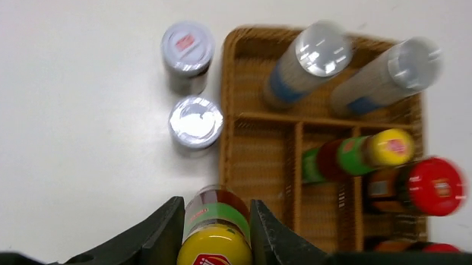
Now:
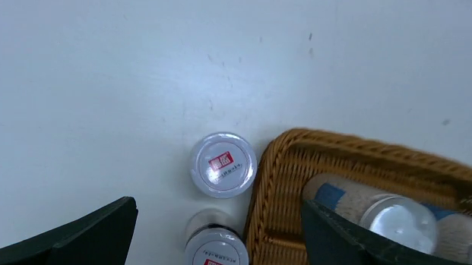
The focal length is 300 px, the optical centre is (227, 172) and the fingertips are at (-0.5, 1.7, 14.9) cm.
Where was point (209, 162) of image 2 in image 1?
[176, 44]
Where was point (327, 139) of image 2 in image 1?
[265, 31]
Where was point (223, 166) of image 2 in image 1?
[187, 45]
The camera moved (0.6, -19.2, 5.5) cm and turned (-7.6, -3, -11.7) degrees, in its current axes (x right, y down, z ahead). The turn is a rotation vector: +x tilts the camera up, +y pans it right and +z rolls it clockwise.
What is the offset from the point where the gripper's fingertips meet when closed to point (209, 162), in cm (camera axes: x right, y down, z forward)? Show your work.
Match in image 1: (176, 44)
Lens distortion: small
Corrected for the turn = (176, 44) rotated by (7.6, 3, 11.7) degrees = (222, -12)
Shift in y = -12 - 162 = -174 px
Pixels from centre = -12 - 172 = -184 px
Depth = (focal length * move down - pixels from centre * move ahead) / shift = (300 * (-19.2) - (-184) * 5.5) / (-174) = (-5760 - (-1012)) / (-174) = -4748 / (-174) = 27.3 cm
Right of the camera = (x - centre x) * depth / focal length = (209 - 227) * 27.3 / 300 = -1.6 cm
Down from the camera = (y - centre y) * depth / focal length = (162 - 172) * 27.3 / 300 = -0.9 cm
From the fingertips = (right, down, depth) - fingertips = (-1.6, -0.9, 27.3) - (-0.5, 1.7, 14.9) = (-1.1, -2.6, 12.4) cm
Between the fingers? no
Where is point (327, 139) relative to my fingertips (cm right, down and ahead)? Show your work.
Match in image 1: (265, 31)
Lens distortion: small
Corrected for the turn = (265, 31) rotated by (7.6, 3, 11.7) degrees = (319, -9)
Shift in y = -9 - 139 = -148 px
Pixels from centre = -9 - 172 = -181 px
Depth = (focal length * move down - pixels from centre * move ahead) / shift = (300 * (-19.2) - (-181) * 5.5) / (-148) = (-5760 - (-995.5)) / (-148) = -4764.5 / (-148) = 32.2 cm
Right of the camera = (x - centre x) * depth / focal length = (327 - 227) * 32.2 / 300 = 10.7 cm
Down from the camera = (y - centre y) * depth / focal length = (139 - 172) * 32.2 / 300 = -3.5 cm
From the fingertips = (right, down, depth) - fingertips = (10.7, -3.5, 32.2) - (-0.5, 1.7, 14.9) = (11.2, -5.2, 17.3) cm
Between the fingers? no
